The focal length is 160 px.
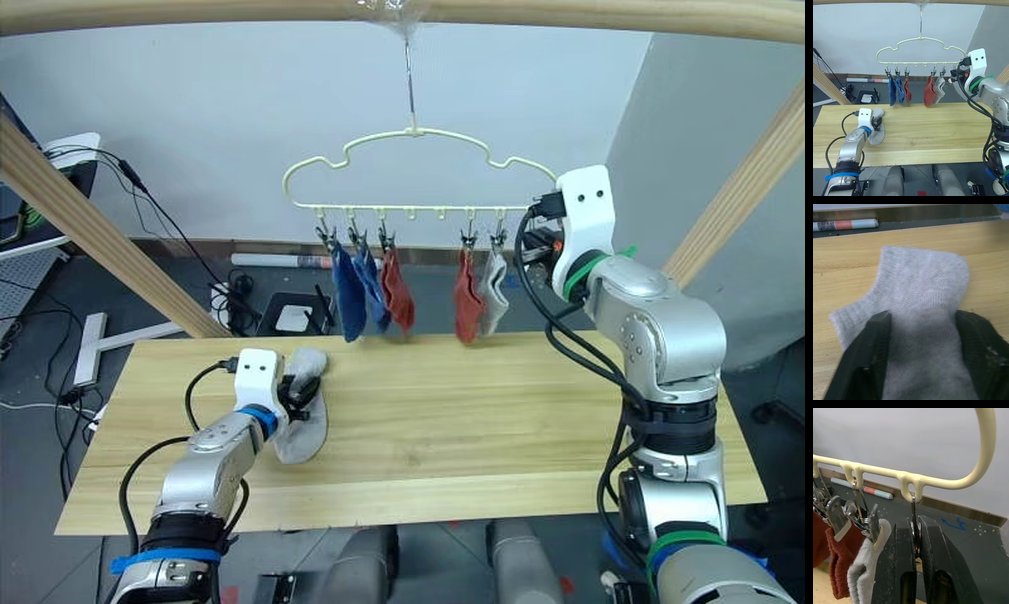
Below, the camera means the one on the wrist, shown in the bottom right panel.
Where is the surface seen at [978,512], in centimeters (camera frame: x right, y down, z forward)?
(44.3, 3.9, 107.3)

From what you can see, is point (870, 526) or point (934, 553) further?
point (870, 526)

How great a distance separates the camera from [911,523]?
0.304ft

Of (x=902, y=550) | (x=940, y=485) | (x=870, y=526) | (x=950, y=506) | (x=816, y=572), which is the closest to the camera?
(x=902, y=550)

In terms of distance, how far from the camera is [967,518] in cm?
114.2

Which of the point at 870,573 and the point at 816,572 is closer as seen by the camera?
the point at 870,573

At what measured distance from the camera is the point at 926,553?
74 millimetres

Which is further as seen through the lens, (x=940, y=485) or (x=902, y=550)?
(x=940, y=485)

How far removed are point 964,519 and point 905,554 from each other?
1135mm

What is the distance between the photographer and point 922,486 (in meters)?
0.10

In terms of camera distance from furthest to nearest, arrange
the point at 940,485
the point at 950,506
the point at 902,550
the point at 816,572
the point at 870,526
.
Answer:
1. the point at 950,506
2. the point at 816,572
3. the point at 870,526
4. the point at 940,485
5. the point at 902,550

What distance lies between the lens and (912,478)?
0.10 meters

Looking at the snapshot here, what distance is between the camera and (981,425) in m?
0.08

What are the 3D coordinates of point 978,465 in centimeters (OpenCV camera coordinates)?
(3.6, -2.2, 8.8)

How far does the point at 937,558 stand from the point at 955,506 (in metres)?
1.08

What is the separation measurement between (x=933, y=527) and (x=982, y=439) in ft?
0.17

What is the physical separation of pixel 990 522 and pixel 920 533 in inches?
45.07

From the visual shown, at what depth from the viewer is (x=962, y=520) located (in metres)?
1.13

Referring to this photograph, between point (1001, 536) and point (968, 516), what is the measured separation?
0.23 meters

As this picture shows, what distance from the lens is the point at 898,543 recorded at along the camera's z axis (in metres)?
0.07

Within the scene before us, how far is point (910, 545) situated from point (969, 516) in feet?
3.74

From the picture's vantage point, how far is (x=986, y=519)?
3.600ft

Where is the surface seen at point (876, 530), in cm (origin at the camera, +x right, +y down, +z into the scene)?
(-3.0, 2.1, 13.3)
